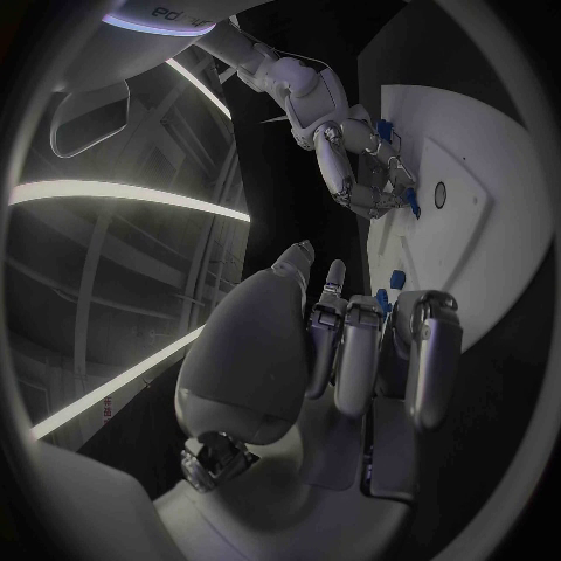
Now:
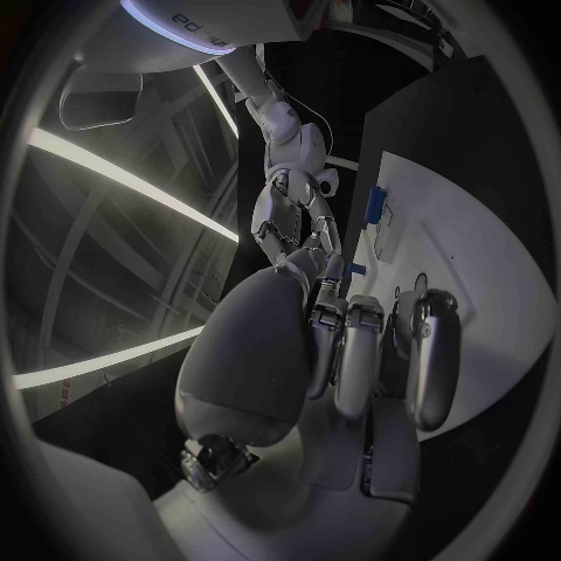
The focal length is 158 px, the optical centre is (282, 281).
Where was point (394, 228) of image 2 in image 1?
[405, 153]
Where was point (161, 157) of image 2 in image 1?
[159, 161]
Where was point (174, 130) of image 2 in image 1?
[166, 131]
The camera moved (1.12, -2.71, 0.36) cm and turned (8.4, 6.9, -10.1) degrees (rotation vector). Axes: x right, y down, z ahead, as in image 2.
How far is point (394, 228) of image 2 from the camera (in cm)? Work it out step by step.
Same point in image 1: (405, 153)
Lens distortion: too large to triangulate
Depth: about 18.8 cm
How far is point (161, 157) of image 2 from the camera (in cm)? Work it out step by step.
Same point in image 1: (159, 161)
Lens distortion: too large to triangulate
Depth: about 176.5 cm
